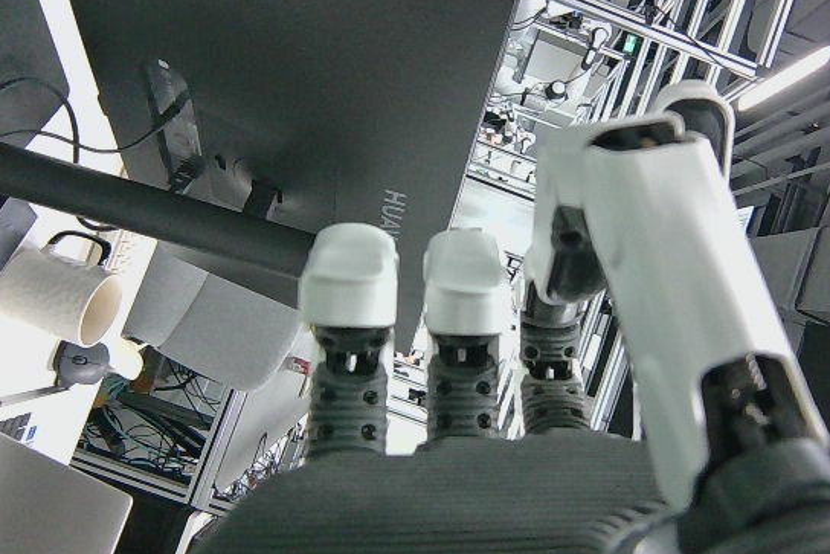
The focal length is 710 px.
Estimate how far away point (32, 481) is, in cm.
68.5
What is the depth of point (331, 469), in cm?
10.9
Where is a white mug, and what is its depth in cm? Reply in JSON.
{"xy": [69, 298], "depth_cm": 72.0}
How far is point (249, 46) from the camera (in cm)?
49.4
